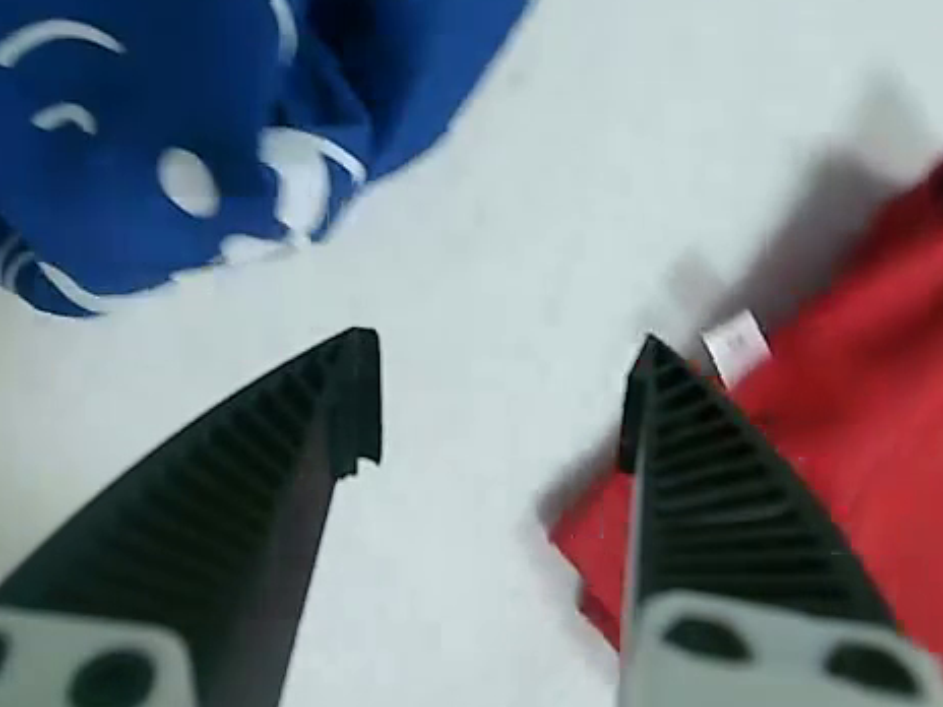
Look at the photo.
The real-world width of the small white tag @ [736, 342] is close to 1.4 centimetres.
The range from the camera to the small white tag @ [736, 342] is 23.8 centimetres.
